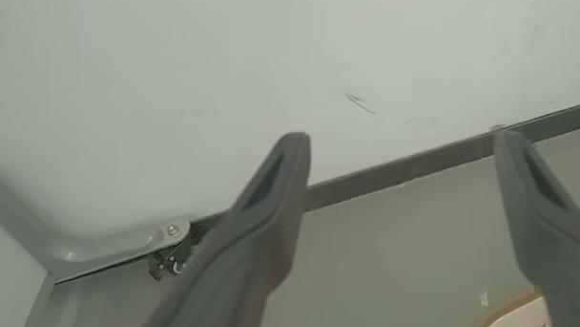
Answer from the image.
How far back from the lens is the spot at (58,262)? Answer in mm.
765 mm.
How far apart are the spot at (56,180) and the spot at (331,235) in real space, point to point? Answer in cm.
38.8 cm.
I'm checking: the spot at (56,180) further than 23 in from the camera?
Yep.
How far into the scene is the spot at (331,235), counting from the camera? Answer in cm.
72.9 cm.
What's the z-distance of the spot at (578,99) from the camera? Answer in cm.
63.4 cm.
